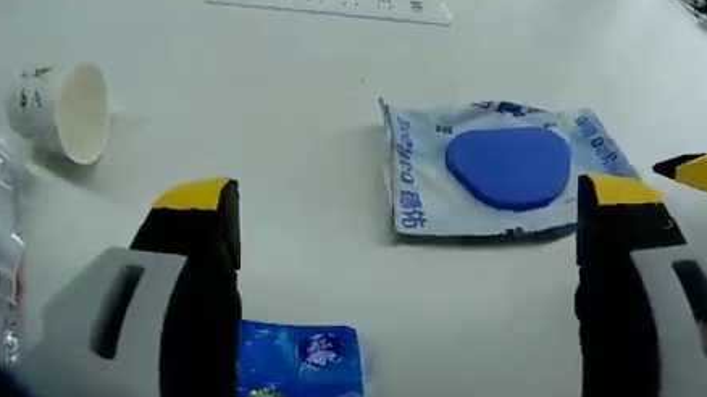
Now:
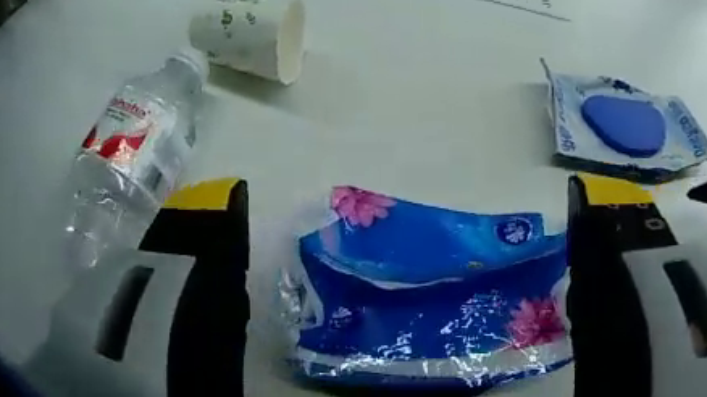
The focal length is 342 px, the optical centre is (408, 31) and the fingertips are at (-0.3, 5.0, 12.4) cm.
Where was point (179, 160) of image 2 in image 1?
[11, 255]
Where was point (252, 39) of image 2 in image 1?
[42, 122]
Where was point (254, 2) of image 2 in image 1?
[42, 78]
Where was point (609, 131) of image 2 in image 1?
[483, 183]
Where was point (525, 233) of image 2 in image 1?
[335, 353]
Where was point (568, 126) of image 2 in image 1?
[419, 188]
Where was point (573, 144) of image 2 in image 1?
[424, 215]
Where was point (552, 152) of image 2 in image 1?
[392, 230]
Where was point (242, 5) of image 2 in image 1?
[34, 83]
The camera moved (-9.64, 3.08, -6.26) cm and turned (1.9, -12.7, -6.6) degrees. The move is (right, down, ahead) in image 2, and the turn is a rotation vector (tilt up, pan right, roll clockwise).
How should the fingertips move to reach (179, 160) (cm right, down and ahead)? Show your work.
Same point in image 1: (11, 255)
Lens distortion: too large to triangulate
Depth: about 15.7 cm
Right of the camera: about -13.4 cm
Down from the camera: about 7.6 cm
From the fingertips = (right, down, depth) - fingertips = (-13.4, 7.6, 15.7) - (-0.3, 5.0, 12.4) = (-13.1, 2.6, 3.3) cm
Between the fingers? no
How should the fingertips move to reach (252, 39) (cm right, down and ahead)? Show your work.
Same point in image 1: (42, 122)
Lens distortion: too large to triangulate
Depth: about 21.8 cm
Right of the camera: about -10.7 cm
Down from the camera: about 0.6 cm
From the fingertips = (right, down, depth) - fingertips = (-10.7, 0.6, 21.8) - (-0.3, 5.0, 12.4) = (-10.4, -4.4, 9.4) cm
Between the fingers? no
